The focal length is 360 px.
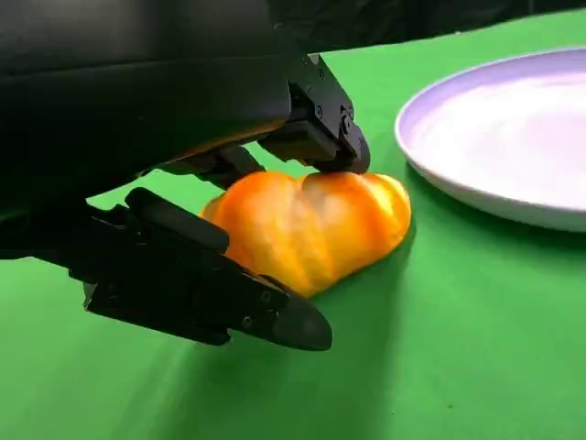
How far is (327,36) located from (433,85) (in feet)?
2.492

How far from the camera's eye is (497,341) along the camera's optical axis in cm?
13.1

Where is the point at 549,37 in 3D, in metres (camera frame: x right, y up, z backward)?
(0.262, 0.192, -0.371)

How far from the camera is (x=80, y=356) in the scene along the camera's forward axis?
17.5 centimetres

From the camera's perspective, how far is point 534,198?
18.2 centimetres

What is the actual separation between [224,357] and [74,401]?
68 mm

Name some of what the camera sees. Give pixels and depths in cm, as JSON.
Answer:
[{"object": "plate", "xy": [494, 203], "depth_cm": 16.5}, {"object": "bread", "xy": [311, 230], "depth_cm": 14.7}]

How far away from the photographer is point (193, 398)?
0.467ft

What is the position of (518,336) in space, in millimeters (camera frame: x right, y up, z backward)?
(81, -42, -130)

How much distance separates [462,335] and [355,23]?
0.931 m

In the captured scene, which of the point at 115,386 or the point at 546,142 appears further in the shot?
the point at 546,142

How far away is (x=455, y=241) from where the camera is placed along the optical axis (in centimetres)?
17.6

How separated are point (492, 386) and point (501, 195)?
83 mm

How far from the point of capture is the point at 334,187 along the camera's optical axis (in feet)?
0.504

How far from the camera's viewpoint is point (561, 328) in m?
0.129

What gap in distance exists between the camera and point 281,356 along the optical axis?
0.149m

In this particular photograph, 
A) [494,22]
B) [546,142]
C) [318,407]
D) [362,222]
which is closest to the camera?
[318,407]

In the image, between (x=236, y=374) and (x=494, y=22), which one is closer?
(x=236, y=374)
